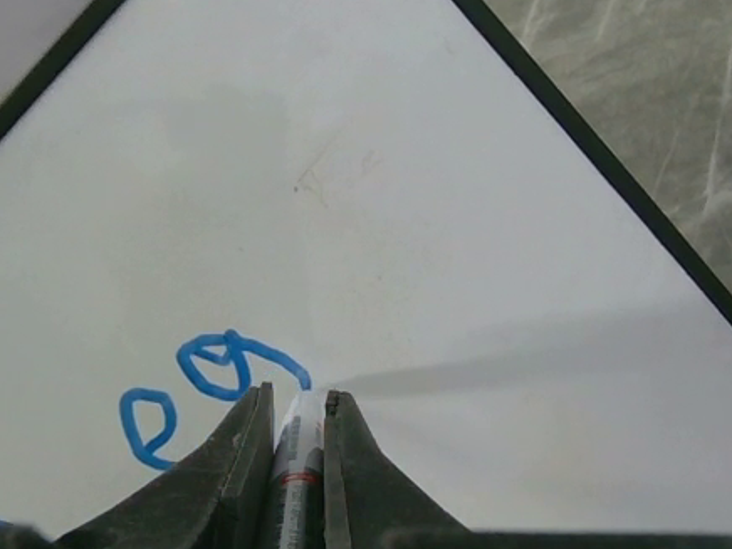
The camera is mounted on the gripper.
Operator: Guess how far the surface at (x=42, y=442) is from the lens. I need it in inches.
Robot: Maybe 7.6 in.
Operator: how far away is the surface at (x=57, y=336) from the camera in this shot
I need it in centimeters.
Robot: That's 18.8 cm.
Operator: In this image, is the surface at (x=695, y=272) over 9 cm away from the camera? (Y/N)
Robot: Y
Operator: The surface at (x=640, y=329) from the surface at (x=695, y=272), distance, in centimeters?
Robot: Somewhere around 2.2 cm.
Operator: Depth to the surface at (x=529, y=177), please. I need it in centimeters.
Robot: Close to 19.5 cm.
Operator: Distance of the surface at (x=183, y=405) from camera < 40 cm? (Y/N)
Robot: Y
